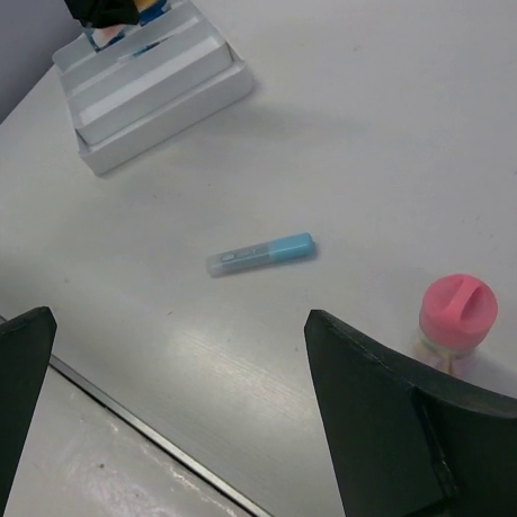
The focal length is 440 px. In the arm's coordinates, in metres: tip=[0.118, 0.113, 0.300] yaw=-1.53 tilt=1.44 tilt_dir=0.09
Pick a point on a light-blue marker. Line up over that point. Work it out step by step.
Light-blue marker: pixel (295, 247)
Where the gripper would land: (310, 450)
Offset right in the picture ~ 0.013 m, ignoring height (the point only appears left of the landing spot because of the viewpoint)
Offset up in the picture ~ 0.194 m
Picture right, in the arm's axes = (cos(yaw), sin(yaw)) = (cos(-1.53), sin(-1.53)) = (0.041, -0.999)
Picture up, in the arm's axes = (-sin(yaw), cos(yaw)) = (0.999, 0.041)
Move = offset right * picture right + offset up * picture up = 0.013 * (0.041, -0.999) + 0.194 * (0.999, 0.041) = (0.194, -0.005) m
Goal = tip + move = (0.118, 0.113) + (0.194, -0.005) = (0.312, 0.108) m
Length of the move = sqrt(0.194**2 + (-0.005)**2) = 0.194 m
Lined up to begin with (within 0.02 m)? 0.194 >= 0.02, so no
